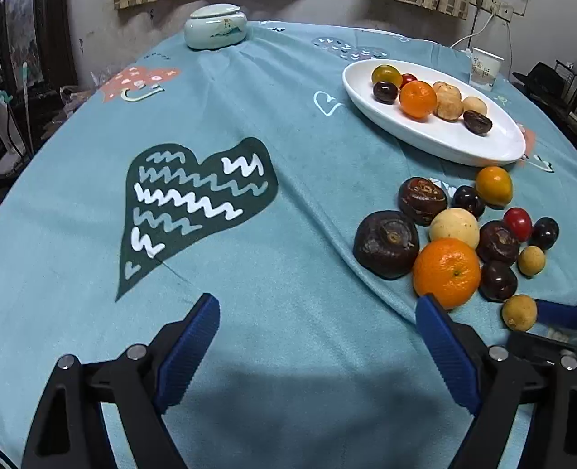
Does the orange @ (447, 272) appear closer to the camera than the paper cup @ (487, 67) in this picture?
yes
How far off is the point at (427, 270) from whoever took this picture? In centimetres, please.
14.6 cm
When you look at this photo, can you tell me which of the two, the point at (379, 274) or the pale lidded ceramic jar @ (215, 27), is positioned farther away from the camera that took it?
the pale lidded ceramic jar @ (215, 27)
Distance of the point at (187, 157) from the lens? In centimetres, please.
23.8 cm
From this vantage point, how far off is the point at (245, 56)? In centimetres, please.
40.7 cm
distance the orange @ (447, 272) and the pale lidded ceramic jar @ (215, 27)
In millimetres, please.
553 mm
